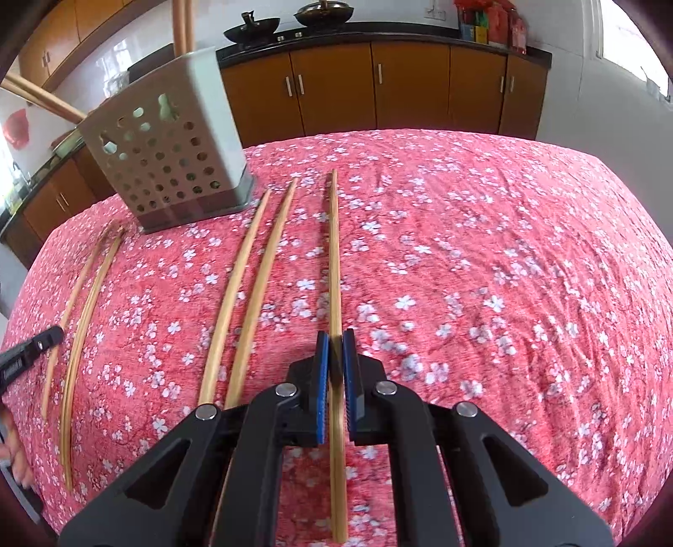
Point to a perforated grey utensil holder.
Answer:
[168, 160]

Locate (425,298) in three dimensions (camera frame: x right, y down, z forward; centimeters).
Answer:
(5.1, 1.4, 14.2)

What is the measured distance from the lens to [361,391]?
78 millimetres

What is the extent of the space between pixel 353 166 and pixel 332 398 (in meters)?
0.21

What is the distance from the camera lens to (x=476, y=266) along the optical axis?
15.1 cm

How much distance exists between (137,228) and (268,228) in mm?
178

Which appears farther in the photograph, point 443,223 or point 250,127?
point 250,127

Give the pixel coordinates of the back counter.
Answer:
(378, 31)

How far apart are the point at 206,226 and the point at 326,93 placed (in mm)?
1182

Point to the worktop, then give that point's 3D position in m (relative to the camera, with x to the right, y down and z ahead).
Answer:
(504, 252), at (0.120, -0.015, 0.156)

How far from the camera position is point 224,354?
5.23 inches

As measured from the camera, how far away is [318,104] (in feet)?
3.57

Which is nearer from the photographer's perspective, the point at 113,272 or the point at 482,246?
the point at 482,246

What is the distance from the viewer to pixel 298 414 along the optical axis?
7.1cm

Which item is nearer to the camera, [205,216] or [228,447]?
[228,447]

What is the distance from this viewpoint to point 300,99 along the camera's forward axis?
1.05m

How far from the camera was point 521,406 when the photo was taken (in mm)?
94

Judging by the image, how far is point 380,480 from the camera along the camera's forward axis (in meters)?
0.09

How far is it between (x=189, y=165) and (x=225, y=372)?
158 millimetres

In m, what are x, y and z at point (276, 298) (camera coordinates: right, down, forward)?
(-0.036, 0.015, 0.153)
